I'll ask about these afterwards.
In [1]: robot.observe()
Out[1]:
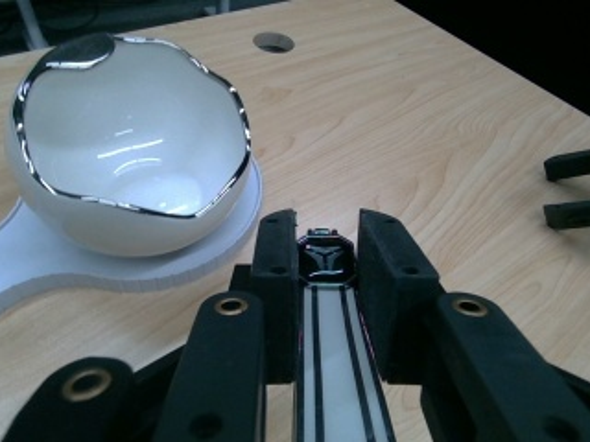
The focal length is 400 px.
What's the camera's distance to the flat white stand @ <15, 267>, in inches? about 9.3 inches
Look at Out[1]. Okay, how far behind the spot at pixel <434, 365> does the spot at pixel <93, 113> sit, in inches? about 7.5 inches
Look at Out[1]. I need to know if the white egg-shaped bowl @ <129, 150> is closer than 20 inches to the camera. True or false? true
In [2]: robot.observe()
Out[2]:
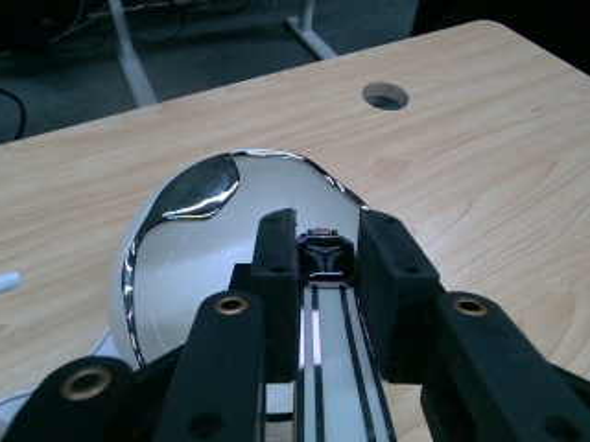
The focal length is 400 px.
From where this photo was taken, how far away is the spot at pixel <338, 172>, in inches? about 13.7 inches
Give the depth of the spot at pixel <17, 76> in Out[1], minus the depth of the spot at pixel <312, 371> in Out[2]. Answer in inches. 11.4 inches
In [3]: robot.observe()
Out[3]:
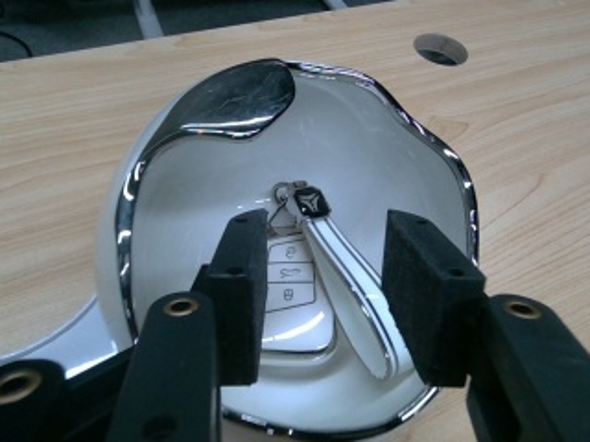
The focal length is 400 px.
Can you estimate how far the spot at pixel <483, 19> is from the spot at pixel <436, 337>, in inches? about 16.9 inches
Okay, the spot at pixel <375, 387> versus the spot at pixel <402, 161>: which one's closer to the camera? the spot at pixel <375, 387>
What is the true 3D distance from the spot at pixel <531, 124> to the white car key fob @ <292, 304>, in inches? about 10.4 inches
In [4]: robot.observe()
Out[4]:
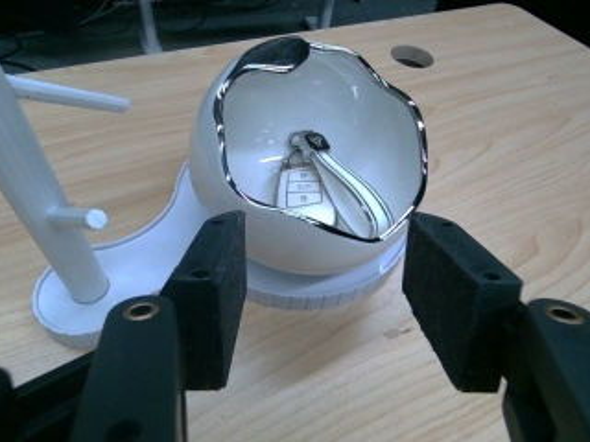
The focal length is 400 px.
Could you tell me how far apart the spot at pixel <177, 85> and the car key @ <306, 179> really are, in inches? about 7.6 inches
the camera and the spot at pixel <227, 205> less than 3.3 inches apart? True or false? false
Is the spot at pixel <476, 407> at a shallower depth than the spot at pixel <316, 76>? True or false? true
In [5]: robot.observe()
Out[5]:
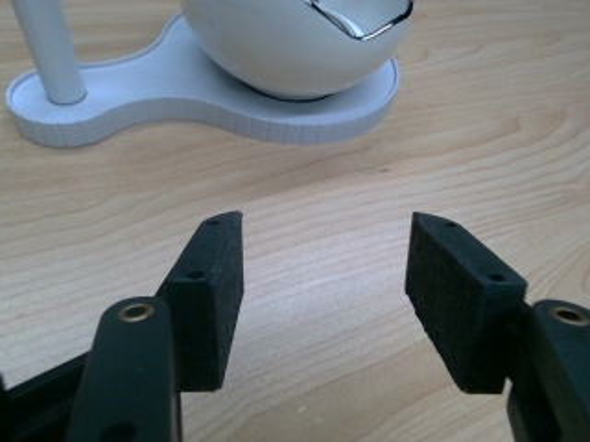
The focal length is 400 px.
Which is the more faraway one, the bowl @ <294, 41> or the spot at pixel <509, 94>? the spot at pixel <509, 94>
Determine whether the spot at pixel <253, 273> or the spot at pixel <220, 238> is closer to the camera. the spot at pixel <220, 238>
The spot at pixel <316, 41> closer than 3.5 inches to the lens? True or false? false
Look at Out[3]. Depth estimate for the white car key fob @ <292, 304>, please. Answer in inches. about 6.5 inches
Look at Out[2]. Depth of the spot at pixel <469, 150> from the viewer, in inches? about 14.9 inches
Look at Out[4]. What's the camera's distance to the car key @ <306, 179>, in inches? about 10.2 inches
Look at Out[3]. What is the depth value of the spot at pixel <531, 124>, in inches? about 12.4 inches
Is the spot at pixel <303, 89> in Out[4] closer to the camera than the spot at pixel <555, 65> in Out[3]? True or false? true
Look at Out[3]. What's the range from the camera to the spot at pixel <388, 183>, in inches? about 7.2 inches
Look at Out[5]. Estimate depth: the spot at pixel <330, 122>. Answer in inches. about 9.5 inches
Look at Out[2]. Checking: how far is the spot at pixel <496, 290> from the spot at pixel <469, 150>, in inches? about 5.9 inches
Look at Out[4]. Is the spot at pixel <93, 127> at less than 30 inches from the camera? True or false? true
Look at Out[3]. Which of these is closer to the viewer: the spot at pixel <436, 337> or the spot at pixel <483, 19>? the spot at pixel <436, 337>
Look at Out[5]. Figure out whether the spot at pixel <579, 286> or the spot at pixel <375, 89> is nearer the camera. the spot at pixel <579, 286>
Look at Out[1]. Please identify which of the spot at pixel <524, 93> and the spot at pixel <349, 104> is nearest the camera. the spot at pixel <349, 104>
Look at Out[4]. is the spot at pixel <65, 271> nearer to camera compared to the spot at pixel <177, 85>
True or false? true
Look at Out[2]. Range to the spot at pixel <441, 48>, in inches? about 19.3 inches
